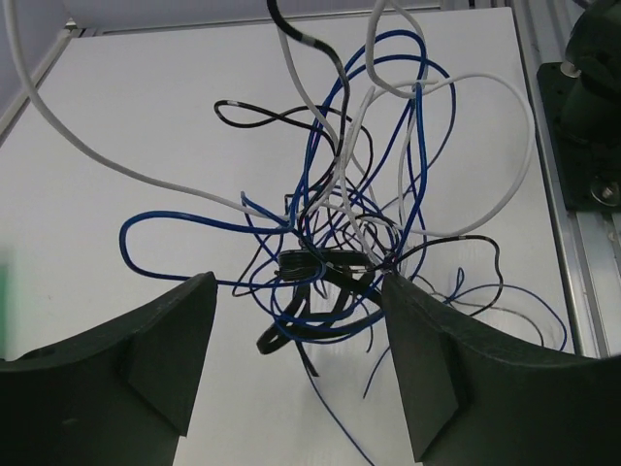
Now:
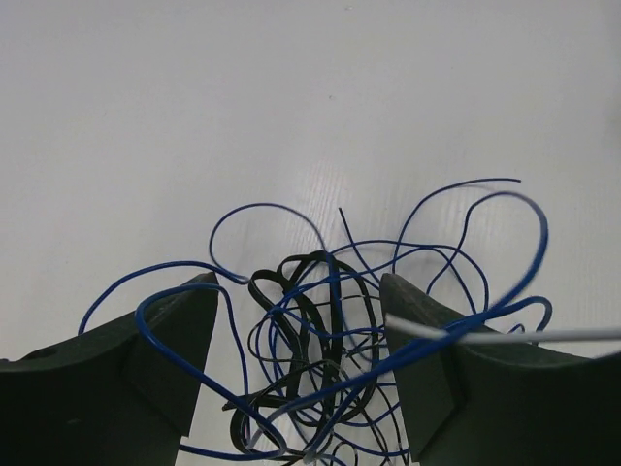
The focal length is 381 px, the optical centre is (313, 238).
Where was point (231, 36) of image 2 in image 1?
[242, 143]
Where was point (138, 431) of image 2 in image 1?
on the gripper
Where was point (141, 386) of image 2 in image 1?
on the gripper
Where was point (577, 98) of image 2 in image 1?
[485, 152]
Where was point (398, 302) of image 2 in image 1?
on the gripper
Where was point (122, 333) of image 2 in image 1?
on the gripper
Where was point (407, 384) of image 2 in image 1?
on the gripper
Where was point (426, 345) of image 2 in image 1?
on the gripper
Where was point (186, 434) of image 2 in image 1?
on the gripper
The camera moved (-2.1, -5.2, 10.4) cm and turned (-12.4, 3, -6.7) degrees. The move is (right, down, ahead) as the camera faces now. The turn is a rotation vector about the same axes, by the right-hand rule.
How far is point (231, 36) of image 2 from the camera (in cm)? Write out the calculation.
Match in image 1: (242, 143)
Lens distortion: small
With the camera's turn undone = (242, 143) rotated by (12.4, -3, 6.7) degrees = (232, 37)
Disparity in x = 232 - 231 = 1 px, too small to triangulate
Depth by eye ≈ 32.0 cm
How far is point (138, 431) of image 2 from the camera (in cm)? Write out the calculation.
Match in image 1: it moves with the camera, so can't triangulate
Depth by eye ≈ 8.0 cm
